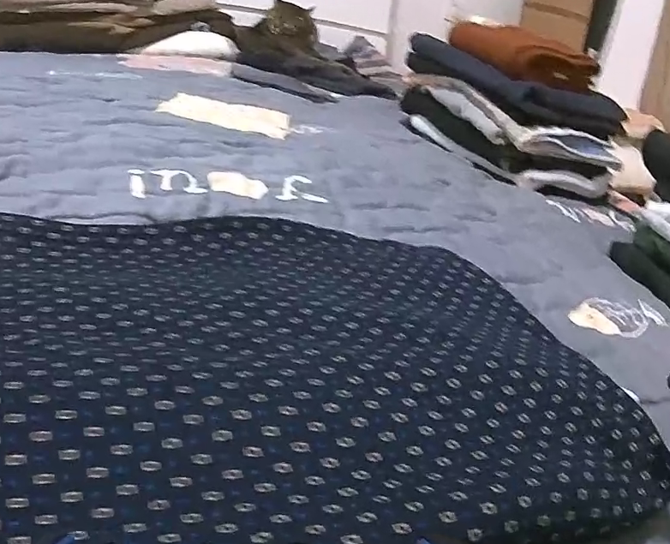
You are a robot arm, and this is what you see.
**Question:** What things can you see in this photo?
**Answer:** I can see a dark patterned cloth, a grey-blue quilted cover, stacks of folded clothes and a cat at the back.

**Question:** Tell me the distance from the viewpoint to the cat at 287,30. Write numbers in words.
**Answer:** One hundred sixty-eight centimetres

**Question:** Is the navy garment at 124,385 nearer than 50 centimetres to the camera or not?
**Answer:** Yes

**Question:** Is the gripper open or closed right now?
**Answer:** I can't tell, because the gripper's jaws aren't clearly visible in the photo.

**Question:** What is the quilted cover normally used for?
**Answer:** It is normally spread over a bed to protect it or keep people warm and comfortable.

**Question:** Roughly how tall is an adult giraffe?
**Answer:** About 4.5 to 5.5 metres

